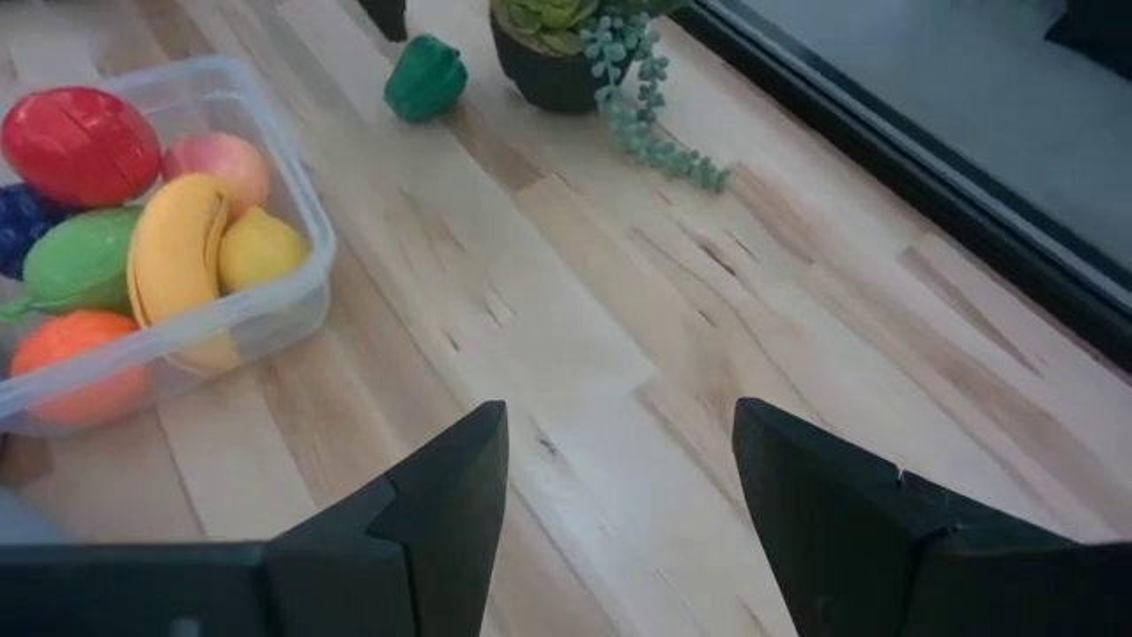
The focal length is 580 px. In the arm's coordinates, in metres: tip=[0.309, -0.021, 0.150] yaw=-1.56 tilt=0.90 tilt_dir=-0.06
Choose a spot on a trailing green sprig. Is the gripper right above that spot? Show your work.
Trailing green sprig: pixel (619, 38)
Spot straight below the gripper: (560, 558)
Error right in the picture ≈ 0.031 m
Error up in the picture ≈ 0.294 m
Picture right, in the arm's axes = (cos(yaw), sin(yaw)) = (cos(-1.56), sin(-1.56)) = (0.011, -1.000)
Picture up, in the arm's axes = (-sin(yaw), cos(yaw)) = (1.000, 0.011)
Move = error right × picture right + error up × picture up = 0.031 × (0.011, -1.000) + 0.294 × (1.000, 0.011) = (0.294, -0.028) m
Target = tip + move = (0.309, -0.021) + (0.294, -0.028) = (0.603, -0.049) m
Distance to move = √(0.294² + (-0.028)²) = 0.295 m
Lined up (within 0.02 m)? 0.295 ≥ 0.02, so no
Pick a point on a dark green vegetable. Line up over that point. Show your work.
Dark green vegetable: pixel (76, 259)
Spot straight below the gripper: (560, 558)
Error right in the picture ≈ -0.227 m
Error up in the picture ≈ 0.119 m
Picture right, in the arm's axes = (cos(yaw), sin(yaw)) = (cos(-1.56), sin(-1.56)) = (0.011, -1.000)
Picture up, in the arm's axes = (-sin(yaw), cos(yaw)) = (1.000, 0.011)
Move = error right × picture right + error up × picture up = -0.227 × (0.011, -1.000) + 0.119 × (1.000, 0.011) = (0.117, 0.228) m
Target = tip + move = (0.309, -0.021) + (0.117, 0.228) = (0.426, 0.207) m
Distance to move = √(0.117² + 0.228²) = 0.256 m
Lined up before moving (within 0.02 m)? 0.256 ≥ 0.02, so no
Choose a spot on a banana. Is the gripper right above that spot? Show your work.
Banana: pixel (174, 246)
Spot straight below the gripper: (560, 558)
Error right in the picture ≈ -0.180 m
Error up in the picture ≈ 0.121 m
Picture right, in the arm's axes = (cos(yaw), sin(yaw)) = (cos(-1.56), sin(-1.56)) = (0.011, -1.000)
Picture up, in the arm's axes = (-sin(yaw), cos(yaw)) = (1.000, 0.011)
Move = error right × picture right + error up × picture up = -0.180 × (0.011, -1.000) + 0.121 × (1.000, 0.011) = (0.119, 0.181) m
Target = tip + move = (0.309, -0.021) + (0.119, 0.181) = (0.428, 0.160) m
Distance to move = √(0.119² + 0.181²) = 0.217 m
Lined up (within 0.02 m)? 0.217 ≥ 0.02, so no
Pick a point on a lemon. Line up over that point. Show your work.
Lemon: pixel (266, 250)
Spot straight below the gripper: (560, 558)
Error right in the picture ≈ -0.149 m
Error up in the picture ≈ 0.134 m
Picture right, in the arm's axes = (cos(yaw), sin(yaw)) = (cos(-1.56), sin(-1.56)) = (0.011, -1.000)
Picture up, in the arm's axes = (-sin(yaw), cos(yaw)) = (1.000, 0.011)
Move = error right × picture right + error up × picture up = -0.149 × (0.011, -1.000) + 0.134 × (1.000, 0.011) = (0.132, 0.150) m
Target = tip + move = (0.309, -0.021) + (0.132, 0.150) = (0.441, 0.129) m
Distance to move = √(0.132² + 0.150²) = 0.200 m
Lined up before moving (within 0.02 m)? 0.200 ≥ 0.02, so no
